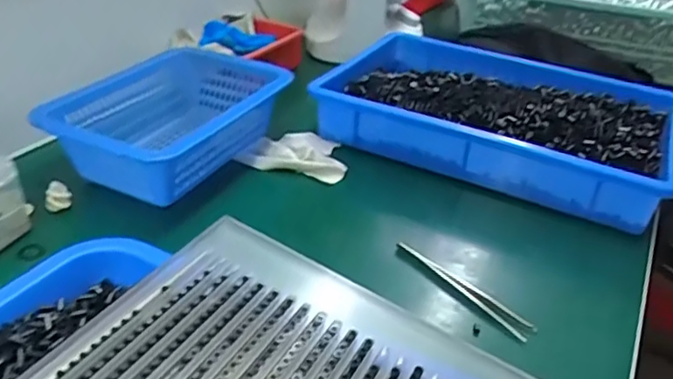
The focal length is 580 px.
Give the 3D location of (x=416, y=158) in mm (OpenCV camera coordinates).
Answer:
(84, -33, 607)

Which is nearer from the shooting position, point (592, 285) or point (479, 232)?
point (592, 285)

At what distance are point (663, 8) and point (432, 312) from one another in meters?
0.659

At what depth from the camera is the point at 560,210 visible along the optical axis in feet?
1.838

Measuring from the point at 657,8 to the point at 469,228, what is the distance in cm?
51.0

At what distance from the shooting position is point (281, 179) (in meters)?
0.595

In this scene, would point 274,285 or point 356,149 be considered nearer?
point 274,285

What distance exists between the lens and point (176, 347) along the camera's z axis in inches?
12.06

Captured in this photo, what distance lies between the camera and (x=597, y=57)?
2.917ft

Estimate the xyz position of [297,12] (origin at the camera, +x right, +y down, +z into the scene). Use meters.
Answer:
(-0.082, -0.373, 1.217)

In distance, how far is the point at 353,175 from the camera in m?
0.593

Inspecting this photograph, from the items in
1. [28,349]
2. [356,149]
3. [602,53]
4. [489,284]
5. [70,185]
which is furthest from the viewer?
[602,53]

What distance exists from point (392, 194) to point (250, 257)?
0.254 m

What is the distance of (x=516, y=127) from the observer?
2.001ft

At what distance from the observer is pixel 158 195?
0.512 metres

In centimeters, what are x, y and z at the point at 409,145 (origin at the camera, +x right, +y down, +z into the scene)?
(7.5, -4.6, 59.7)

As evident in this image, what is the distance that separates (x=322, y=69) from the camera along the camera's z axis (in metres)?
0.902

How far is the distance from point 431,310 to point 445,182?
20.0 cm

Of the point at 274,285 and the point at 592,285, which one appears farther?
the point at 592,285

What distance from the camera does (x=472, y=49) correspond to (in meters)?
0.786

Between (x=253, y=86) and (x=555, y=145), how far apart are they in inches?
12.94

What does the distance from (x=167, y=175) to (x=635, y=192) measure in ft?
1.338

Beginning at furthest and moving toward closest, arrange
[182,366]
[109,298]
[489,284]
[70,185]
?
[70,185], [489,284], [109,298], [182,366]
